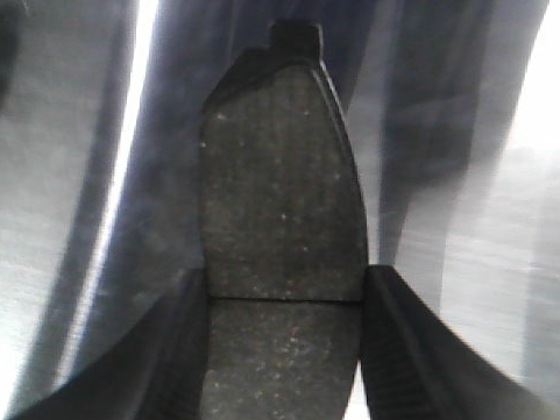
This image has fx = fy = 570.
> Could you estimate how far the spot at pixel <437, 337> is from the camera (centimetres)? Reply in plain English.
Along the camera's viewing axis, the spot at pixel <437, 337> is 9.0 centimetres out.
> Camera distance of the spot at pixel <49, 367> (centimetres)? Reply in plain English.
The spot at pixel <49, 367> sits 22.5 centimetres from the camera.
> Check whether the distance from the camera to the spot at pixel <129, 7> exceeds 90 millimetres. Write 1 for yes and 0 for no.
1
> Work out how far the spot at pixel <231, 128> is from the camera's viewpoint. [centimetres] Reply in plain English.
The distance between the lens and the spot at pixel <231, 128> is 10.9 centimetres.
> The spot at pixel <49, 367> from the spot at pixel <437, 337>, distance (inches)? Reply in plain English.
The straight-line distance between the spot at pixel <49, 367> and the spot at pixel <437, 337> is 7.1 inches.
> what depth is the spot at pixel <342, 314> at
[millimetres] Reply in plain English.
The estimated depth of the spot at pixel <342, 314> from the camera is 117 millimetres.
